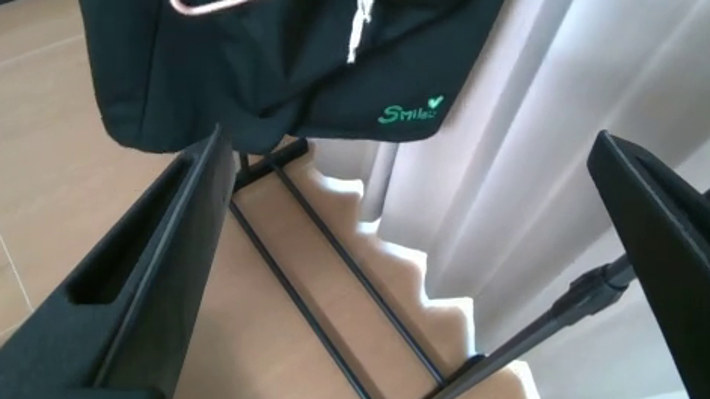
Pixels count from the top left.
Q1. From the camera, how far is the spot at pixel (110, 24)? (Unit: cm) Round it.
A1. 56 cm

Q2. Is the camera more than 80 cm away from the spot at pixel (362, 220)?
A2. Yes

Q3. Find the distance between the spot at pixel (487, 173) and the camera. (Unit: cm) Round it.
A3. 81 cm

